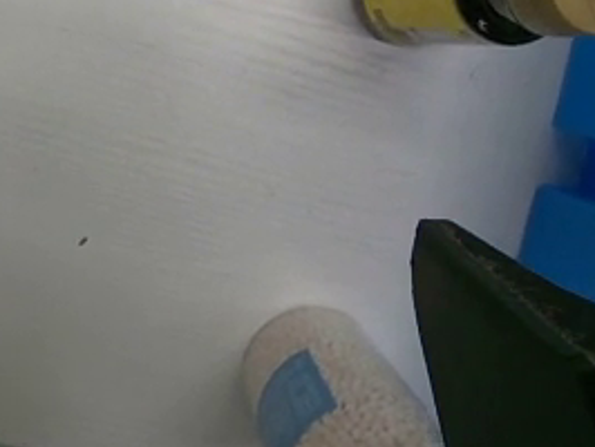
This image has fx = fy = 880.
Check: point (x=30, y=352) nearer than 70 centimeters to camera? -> Yes
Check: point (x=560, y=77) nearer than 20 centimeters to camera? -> No
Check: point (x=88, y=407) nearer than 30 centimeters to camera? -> No
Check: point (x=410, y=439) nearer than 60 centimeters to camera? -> Yes
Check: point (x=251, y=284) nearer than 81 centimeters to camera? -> Yes
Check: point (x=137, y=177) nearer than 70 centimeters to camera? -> Yes
